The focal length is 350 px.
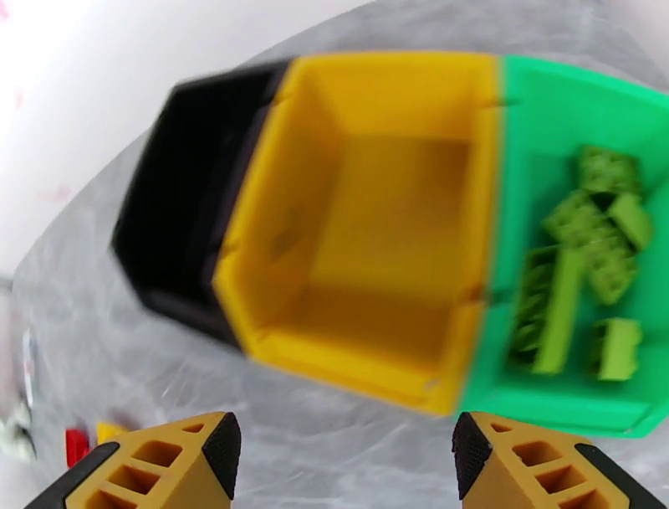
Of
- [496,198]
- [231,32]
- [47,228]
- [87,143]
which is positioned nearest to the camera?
[496,198]

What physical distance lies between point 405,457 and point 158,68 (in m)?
0.416

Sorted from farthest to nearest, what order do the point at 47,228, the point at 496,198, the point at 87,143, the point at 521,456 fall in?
the point at 47,228, the point at 87,143, the point at 496,198, the point at 521,456

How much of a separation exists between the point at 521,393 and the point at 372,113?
18.7 centimetres

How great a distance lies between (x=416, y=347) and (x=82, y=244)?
0.429m

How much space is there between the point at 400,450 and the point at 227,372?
0.137 m

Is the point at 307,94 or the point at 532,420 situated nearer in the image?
the point at 532,420

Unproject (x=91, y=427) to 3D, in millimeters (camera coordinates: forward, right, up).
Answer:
(291, -299, -202)

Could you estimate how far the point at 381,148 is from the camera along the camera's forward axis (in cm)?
23.9

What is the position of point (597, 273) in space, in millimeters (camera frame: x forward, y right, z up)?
(152, 137, -9)

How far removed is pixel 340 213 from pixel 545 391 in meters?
0.168

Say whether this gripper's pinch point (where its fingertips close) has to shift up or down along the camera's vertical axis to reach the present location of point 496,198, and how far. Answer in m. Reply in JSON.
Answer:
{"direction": "up", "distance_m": 0.072}

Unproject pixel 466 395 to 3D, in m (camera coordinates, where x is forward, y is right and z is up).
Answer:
(0.141, 0.054, -0.061)

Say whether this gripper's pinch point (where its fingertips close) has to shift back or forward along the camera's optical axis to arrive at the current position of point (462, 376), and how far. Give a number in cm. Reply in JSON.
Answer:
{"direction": "forward", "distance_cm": 4.5}

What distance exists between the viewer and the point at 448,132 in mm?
215

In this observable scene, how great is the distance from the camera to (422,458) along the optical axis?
0.600 feet

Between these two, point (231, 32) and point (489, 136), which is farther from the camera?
point (231, 32)

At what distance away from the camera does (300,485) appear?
0.664ft

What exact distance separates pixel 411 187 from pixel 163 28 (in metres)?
0.288

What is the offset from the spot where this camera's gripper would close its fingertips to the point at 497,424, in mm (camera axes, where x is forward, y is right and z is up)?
(-10, 39, 4)

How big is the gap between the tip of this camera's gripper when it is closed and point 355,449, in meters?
0.130

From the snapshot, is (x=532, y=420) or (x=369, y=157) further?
(x=369, y=157)

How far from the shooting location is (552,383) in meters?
0.161

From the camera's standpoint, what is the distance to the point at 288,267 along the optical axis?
20.7 cm

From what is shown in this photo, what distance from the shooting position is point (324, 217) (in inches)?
9.35

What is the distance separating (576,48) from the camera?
0.206 m

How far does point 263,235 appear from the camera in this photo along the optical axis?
181 mm
